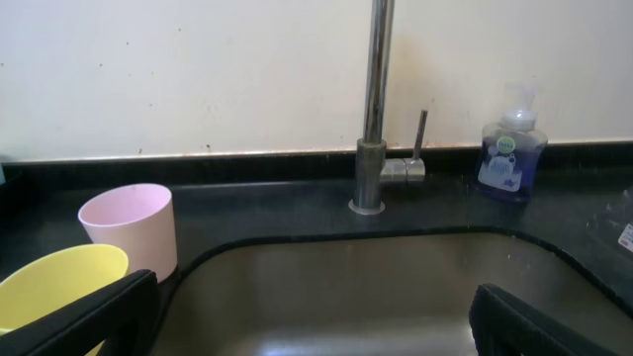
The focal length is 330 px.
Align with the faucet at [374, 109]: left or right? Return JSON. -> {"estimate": "right"}
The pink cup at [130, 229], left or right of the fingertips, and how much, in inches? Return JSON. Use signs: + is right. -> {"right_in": -6.3}
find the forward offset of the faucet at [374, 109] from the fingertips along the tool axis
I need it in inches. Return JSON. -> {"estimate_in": 12.0}
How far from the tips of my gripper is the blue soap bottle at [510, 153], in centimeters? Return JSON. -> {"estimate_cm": 44.8}
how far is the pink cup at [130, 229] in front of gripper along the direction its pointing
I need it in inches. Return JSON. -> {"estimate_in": 5.8}
